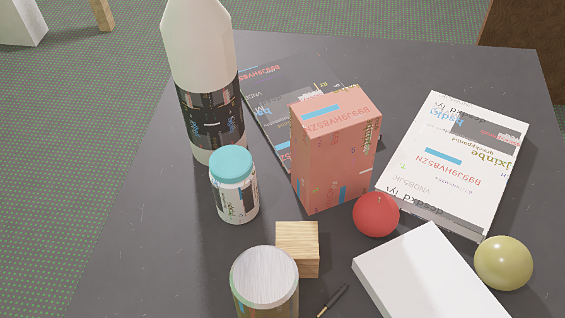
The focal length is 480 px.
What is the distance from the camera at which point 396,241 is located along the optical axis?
0.622 meters

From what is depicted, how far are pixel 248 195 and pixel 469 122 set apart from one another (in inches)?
14.88

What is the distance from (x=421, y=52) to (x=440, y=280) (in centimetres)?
48.2

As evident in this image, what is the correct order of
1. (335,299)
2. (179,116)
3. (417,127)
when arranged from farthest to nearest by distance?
(179,116) → (417,127) → (335,299)

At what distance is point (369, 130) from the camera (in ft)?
1.930

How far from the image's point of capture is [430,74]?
0.867 meters

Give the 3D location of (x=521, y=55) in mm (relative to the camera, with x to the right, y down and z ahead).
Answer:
(446, -194, 893)

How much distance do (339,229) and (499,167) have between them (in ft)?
0.831

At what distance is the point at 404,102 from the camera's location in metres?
0.822

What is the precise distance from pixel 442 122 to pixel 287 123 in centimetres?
24.7

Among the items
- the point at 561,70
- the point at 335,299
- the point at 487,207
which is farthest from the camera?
the point at 561,70

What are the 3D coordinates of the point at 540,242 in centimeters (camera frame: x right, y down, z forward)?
(34.8, 11.3, 64.4)

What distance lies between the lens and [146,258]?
64.5 cm

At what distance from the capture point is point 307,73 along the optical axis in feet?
2.803

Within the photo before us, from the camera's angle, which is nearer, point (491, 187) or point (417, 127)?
point (491, 187)

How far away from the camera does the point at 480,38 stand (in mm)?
1851

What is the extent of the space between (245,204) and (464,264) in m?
0.289

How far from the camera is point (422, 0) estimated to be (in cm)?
257.6

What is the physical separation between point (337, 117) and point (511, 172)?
0.322 m

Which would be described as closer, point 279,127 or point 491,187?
point 491,187

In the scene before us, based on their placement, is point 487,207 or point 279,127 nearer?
point 487,207

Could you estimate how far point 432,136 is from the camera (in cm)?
73.7

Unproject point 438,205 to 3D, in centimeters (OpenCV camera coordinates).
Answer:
(21.5, 6.4, 65.7)
